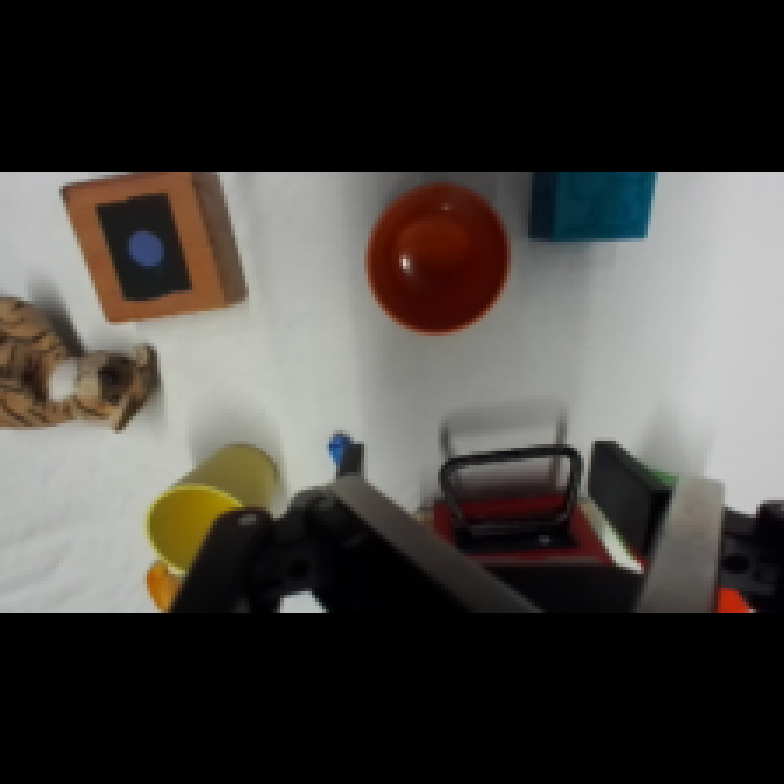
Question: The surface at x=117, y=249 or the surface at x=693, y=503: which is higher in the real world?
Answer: The surface at x=693, y=503 is higher.

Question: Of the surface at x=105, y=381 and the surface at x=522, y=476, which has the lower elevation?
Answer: The surface at x=522, y=476 is lower.

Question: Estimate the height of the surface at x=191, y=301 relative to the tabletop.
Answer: It's 1.4 inches up.

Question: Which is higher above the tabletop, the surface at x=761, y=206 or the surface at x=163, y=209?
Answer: It's the surface at x=163, y=209.

